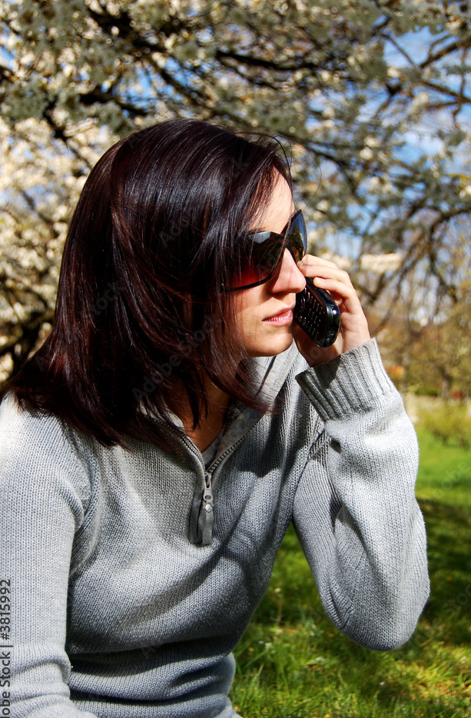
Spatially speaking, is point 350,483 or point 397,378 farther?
point 397,378

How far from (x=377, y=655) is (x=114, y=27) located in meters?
3.38

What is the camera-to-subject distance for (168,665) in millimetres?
1295

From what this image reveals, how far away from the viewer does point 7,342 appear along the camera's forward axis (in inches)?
243

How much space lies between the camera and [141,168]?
120 cm

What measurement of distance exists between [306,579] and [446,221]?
2.68 metres

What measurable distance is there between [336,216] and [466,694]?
9.66 ft

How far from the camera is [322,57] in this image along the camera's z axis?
404cm

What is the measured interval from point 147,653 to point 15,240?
16.8 feet

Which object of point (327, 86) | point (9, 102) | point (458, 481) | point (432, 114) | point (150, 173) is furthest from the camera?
point (458, 481)

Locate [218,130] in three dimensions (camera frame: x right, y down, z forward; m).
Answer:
(-0.03, -0.42, 1.27)

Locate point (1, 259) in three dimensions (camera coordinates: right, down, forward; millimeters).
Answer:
(-1911, -811, 5663)

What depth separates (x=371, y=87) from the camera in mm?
4471

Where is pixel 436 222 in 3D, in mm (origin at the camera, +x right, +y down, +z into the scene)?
(1379, -938, 4755)

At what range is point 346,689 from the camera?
7.60 ft

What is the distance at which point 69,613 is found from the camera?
47.9 inches

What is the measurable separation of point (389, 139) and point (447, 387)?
23.2 ft

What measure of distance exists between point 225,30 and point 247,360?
320cm

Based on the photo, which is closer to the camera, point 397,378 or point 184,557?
point 184,557

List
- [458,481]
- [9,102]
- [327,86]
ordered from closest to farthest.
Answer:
[9,102], [327,86], [458,481]

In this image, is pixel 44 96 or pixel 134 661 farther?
pixel 44 96

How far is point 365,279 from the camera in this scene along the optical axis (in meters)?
6.29

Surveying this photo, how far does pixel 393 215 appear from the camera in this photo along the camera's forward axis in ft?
15.7
